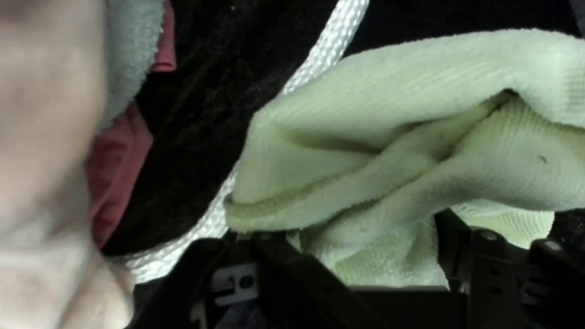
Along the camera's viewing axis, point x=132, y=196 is 15 cm out.
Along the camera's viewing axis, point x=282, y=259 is 10 cm out.
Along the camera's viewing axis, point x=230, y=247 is 12 cm out.
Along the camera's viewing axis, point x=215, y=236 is 16 cm out.
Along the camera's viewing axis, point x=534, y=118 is 10 cm out.
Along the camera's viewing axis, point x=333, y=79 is 11 cm out.
